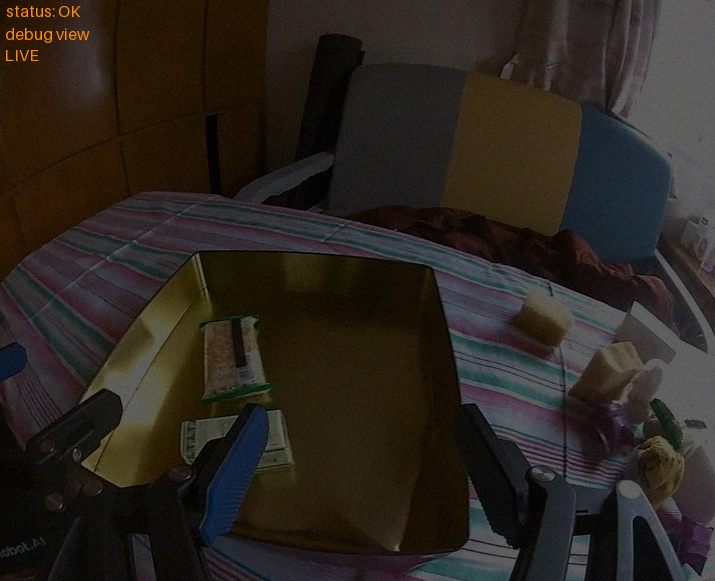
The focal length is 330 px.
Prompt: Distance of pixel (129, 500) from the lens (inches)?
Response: ~2.2 in

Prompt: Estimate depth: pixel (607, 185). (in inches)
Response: ~28.8 in

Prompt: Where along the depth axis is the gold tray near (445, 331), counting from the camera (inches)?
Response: ~10.5 in

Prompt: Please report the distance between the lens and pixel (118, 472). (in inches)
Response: ~6.8 in

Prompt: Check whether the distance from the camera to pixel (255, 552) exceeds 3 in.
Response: Yes

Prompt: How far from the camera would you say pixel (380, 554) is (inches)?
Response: ~4.7 in

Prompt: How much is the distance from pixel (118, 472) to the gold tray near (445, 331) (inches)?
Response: ~11.8 in

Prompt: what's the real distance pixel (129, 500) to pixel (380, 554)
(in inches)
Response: ~4.7 in

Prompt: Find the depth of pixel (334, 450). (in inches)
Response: ~8.7 in

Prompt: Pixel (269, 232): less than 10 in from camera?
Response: No

